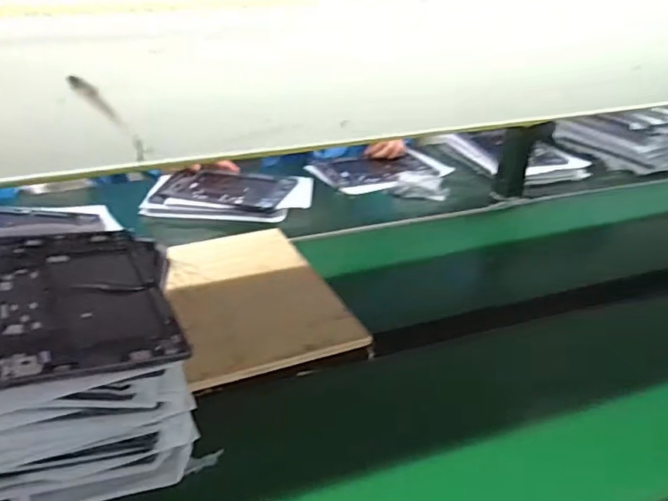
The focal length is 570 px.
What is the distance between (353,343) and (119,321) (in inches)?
13.10

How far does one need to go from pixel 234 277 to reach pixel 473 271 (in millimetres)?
558

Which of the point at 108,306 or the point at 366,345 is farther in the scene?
the point at 366,345

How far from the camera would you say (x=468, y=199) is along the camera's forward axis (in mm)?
1231

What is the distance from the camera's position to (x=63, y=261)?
1.971 feet

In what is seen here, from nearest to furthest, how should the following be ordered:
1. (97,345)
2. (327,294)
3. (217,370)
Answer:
1. (97,345)
2. (217,370)
3. (327,294)

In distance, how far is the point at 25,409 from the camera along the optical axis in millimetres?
426

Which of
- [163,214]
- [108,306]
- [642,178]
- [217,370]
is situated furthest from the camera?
[642,178]

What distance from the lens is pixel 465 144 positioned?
1.447 m

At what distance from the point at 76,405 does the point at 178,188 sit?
764mm

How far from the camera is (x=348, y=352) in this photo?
75.1 centimetres

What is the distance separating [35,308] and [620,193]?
4.892 ft

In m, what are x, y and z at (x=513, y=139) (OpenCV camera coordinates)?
(0.327, -0.202, 1.120)

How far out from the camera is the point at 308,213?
1.175 metres

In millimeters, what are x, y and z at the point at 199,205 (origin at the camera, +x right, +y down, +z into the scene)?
(-271, -87, 1114)

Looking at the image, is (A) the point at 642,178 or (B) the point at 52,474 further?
(A) the point at 642,178

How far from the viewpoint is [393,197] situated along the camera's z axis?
1207 millimetres

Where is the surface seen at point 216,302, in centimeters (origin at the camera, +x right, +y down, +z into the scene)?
(-17.1, 7.7, 79.8)

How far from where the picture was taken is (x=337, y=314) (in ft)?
2.604

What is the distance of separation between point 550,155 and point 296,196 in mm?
613

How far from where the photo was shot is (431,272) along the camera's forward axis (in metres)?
1.169

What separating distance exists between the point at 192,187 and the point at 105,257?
0.556 metres

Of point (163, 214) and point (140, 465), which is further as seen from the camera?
point (163, 214)
